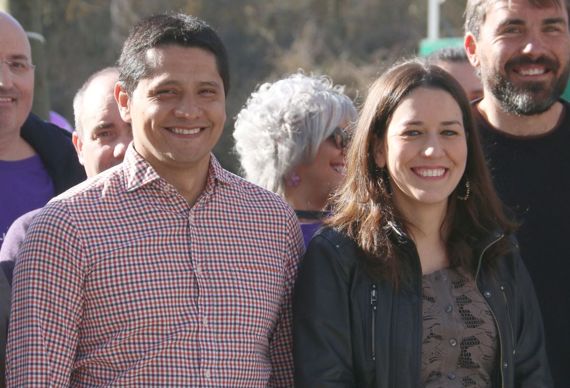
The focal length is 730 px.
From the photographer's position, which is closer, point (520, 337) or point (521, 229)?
point (520, 337)

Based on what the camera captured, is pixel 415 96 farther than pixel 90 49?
No

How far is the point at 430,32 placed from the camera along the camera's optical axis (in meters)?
9.68

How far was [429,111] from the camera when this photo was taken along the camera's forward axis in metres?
2.79

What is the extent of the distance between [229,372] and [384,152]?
1.05 meters

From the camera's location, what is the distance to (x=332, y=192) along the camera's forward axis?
336cm

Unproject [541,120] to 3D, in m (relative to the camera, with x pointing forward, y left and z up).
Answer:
(3.53, -1.24, 0.36)

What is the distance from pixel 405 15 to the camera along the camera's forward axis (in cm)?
1741

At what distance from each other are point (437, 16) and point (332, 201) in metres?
6.90

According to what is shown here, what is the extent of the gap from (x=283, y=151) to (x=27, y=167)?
1.25m

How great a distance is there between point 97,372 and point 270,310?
2.13ft

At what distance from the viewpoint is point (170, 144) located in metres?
2.55

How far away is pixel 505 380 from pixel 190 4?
46.3 feet

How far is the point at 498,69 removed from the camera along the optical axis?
3.58m

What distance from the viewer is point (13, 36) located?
143 inches

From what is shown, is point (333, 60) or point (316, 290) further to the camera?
point (333, 60)

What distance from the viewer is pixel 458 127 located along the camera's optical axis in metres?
2.83

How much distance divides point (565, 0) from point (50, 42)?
13573 millimetres

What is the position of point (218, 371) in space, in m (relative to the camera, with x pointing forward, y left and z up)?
(2.46, 0.23, -0.60)

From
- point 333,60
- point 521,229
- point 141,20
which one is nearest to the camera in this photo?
point 141,20

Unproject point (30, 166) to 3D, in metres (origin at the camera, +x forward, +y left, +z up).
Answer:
(3.56, 1.24, 0.13)

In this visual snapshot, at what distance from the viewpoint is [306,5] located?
1744cm

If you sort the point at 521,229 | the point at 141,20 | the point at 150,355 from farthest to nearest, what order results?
the point at 521,229
the point at 141,20
the point at 150,355
